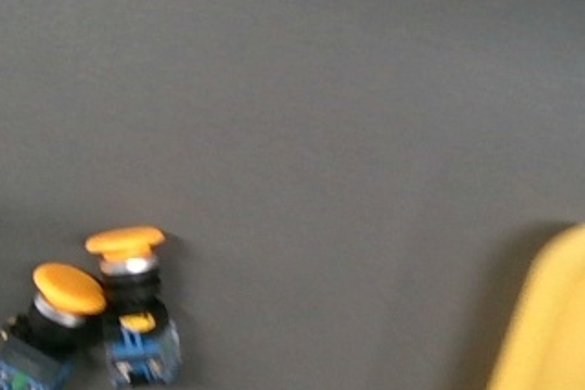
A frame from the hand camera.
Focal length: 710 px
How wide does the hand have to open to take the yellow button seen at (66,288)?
Around 3.3cm

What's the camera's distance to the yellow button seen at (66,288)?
Around 35.8cm

